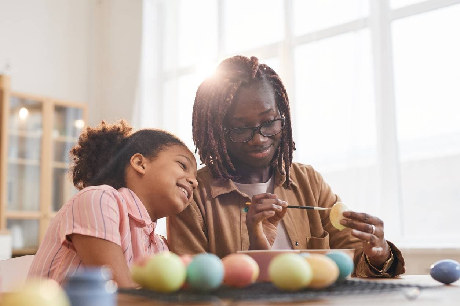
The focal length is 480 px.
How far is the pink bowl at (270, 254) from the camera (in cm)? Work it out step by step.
Endpoints: (243, 253), (353, 249)
Real size ≈ 18.5 cm
Size in pixels = √((353 - 243)² + (253 - 249)²) = 110 px
Distance from the camera = focal length · real size / size in pixels = 480 · 18.5 / 110 = 80.7 cm
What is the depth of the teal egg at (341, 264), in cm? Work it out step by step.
Endpoints: (332, 251), (345, 279)
Real size ≈ 5.0 cm
Size in pixels = √((345 - 332)² + (279 - 251)²) = 31 px
Distance from the camera = focal length · real size / size in pixels = 480 · 5.0 / 31 = 77.4 cm
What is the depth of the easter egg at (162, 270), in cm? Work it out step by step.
Endpoints: (143, 272), (186, 272)
Real size ≈ 5.6 cm
Size in pixels = 186 - 143 = 43 px
Distance from the camera = focal length · real size / size in pixels = 480 · 5.6 / 43 = 62.5 cm
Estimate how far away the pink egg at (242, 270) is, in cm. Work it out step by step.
Endpoints: (224, 270), (259, 270)
Real size ≈ 5.0 cm
Size in pixels = 259 - 224 = 35 px
Distance from the camera = focal length · real size / size in pixels = 480 · 5.0 / 35 = 68.6 cm
